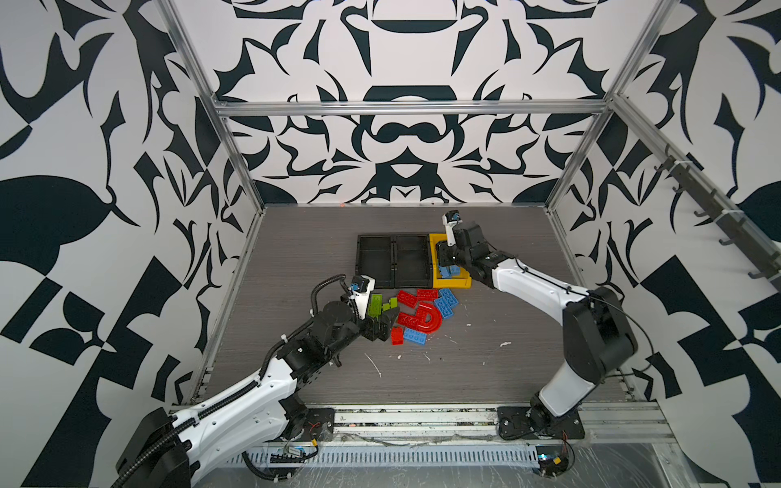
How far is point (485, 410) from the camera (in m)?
0.79
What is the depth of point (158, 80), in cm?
74.6
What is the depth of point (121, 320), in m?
0.63
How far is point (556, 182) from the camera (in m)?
1.21
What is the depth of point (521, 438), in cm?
71.3
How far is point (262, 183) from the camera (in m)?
1.21
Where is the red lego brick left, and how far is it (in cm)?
(404, 297), 95.7 cm
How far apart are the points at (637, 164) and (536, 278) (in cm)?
56.4
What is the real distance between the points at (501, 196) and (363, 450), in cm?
100.6
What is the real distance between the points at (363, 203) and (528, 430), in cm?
92.9
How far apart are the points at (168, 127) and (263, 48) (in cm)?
32.8
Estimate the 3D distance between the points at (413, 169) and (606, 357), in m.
0.86
